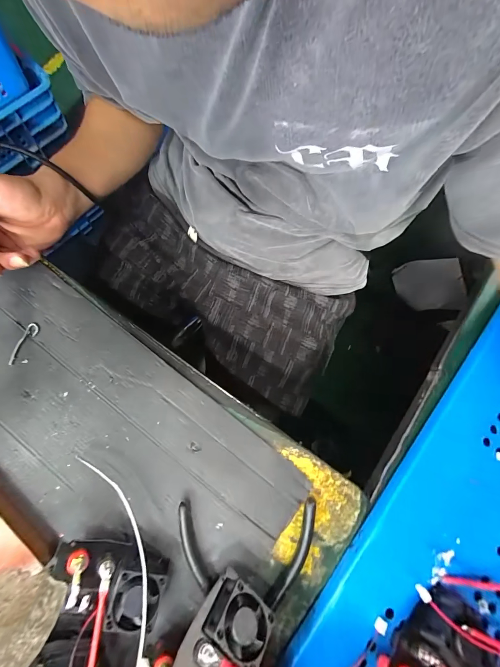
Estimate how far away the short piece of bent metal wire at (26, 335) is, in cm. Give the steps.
Opposite edges: (38, 324), (8, 363)
Real size ≈ 5.1 cm
Size in pixels = √((38 − 8)² + (363 − 324)²) = 49 px
Focal length ≈ 290 px
Depth = focal length × real size ÷ size in pixels = 290 × 5.1 ÷ 49 = 30.2 cm
